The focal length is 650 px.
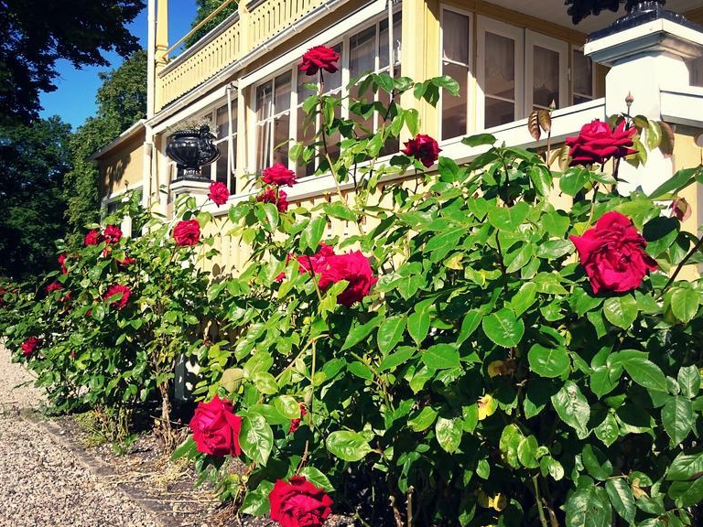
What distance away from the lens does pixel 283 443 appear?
2126mm

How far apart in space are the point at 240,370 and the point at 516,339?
3.06 feet

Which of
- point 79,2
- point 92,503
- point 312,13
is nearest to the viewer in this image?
point 92,503

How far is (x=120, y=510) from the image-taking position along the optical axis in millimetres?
3401

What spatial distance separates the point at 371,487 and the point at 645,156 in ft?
6.92

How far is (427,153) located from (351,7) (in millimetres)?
5632

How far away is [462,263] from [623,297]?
0.58 m

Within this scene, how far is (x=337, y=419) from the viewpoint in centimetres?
223

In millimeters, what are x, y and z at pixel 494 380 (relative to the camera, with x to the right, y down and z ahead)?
(380, 309, 1722)

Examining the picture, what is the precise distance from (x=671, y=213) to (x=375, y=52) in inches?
220

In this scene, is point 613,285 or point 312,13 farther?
point 312,13

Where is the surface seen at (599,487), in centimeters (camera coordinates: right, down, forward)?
(61, 55, 159)

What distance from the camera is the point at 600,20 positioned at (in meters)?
7.27

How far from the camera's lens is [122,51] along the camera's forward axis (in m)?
18.4

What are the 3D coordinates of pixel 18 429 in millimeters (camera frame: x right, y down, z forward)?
(-2679, 1339, 5316)

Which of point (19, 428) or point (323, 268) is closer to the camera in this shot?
point (323, 268)

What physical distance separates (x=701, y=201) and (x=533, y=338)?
131cm

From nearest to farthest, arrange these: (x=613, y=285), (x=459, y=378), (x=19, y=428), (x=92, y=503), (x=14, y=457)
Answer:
(x=613, y=285)
(x=459, y=378)
(x=92, y=503)
(x=14, y=457)
(x=19, y=428)

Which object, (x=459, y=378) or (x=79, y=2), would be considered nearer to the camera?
(x=459, y=378)

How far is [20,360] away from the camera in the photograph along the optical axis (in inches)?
214

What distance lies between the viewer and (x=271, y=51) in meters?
9.24

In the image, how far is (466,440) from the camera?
1.84 meters

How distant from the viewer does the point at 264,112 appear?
986 centimetres
